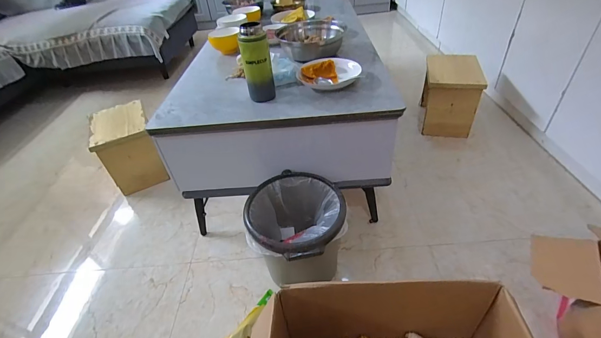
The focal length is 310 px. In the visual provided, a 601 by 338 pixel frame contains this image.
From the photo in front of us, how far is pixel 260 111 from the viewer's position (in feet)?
2.807

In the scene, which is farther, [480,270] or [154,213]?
[154,213]

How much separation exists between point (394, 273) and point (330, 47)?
0.777 meters

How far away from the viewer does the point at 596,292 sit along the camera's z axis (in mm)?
632

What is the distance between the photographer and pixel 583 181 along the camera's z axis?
1.148 meters

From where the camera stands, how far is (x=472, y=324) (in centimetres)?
68.9

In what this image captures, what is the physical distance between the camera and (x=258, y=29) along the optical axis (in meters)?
0.784

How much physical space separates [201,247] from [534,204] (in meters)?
1.199

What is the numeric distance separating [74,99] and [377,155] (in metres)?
2.074

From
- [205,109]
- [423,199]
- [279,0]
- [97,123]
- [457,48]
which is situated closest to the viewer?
[205,109]

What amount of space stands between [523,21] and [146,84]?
7.377 feet

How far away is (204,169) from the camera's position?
1.036 metres

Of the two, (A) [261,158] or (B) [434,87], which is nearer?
(A) [261,158]

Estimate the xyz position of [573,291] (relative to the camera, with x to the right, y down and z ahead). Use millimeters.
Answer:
(576, 258, 650)

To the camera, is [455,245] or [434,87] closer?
[455,245]

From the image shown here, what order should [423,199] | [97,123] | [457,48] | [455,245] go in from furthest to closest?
[457,48], [97,123], [423,199], [455,245]

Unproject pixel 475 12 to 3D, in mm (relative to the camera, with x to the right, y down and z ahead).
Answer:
(952, -851, 1678)

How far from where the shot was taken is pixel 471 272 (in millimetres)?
930

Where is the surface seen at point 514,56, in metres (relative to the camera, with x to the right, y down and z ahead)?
(0.971, -0.512, 1.397)

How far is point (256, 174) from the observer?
1145 mm

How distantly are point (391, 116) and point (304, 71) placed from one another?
0.307 meters

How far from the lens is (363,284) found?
66.2 centimetres

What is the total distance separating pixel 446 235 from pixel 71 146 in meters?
2.023
